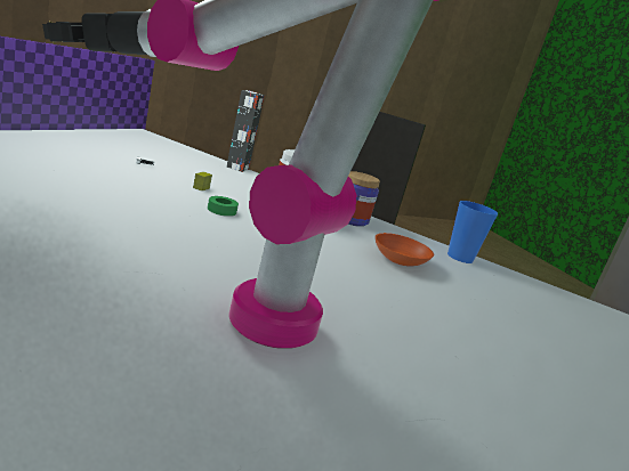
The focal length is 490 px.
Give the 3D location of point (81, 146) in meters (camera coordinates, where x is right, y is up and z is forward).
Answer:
(-0.510, 0.195, 1.076)

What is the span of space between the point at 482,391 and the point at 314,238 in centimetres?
26.1

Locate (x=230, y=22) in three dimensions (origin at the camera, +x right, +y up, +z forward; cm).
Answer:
(-9.8, 24.7, 56.4)

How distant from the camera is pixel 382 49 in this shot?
0.436 meters

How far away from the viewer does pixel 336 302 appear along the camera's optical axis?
68.0cm

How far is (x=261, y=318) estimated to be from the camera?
0.531 m

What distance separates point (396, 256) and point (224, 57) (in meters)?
0.425

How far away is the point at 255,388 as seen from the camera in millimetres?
474

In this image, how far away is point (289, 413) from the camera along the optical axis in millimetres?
453

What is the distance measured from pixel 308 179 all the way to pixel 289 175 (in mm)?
20

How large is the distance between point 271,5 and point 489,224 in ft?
2.023

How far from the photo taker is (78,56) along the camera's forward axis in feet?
3.700

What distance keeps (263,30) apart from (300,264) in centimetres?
27.0

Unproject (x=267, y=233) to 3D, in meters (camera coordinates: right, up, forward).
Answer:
(-0.049, 0.002, 0.516)

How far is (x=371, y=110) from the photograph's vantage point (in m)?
0.467

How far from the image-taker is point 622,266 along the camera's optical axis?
2.018 m

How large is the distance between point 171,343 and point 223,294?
12.7 cm

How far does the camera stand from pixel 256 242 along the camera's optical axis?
0.812 metres
